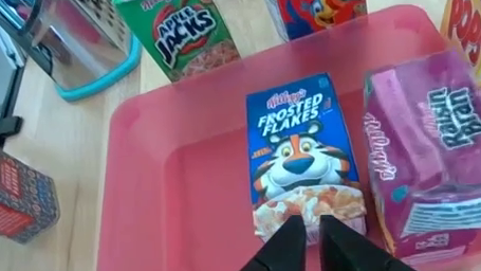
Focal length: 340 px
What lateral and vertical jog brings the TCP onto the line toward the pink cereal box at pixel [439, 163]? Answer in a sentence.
Getting the TCP in line with the pink cereal box at pixel [439, 163] takes 0.052m to the right and 0.012m up.
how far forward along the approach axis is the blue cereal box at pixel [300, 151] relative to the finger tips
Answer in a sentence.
Along the tool axis, the blue cereal box at pixel [300, 151] sits beyond the tool tip by 0.133m.
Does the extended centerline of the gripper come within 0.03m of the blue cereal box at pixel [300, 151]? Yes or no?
Yes.
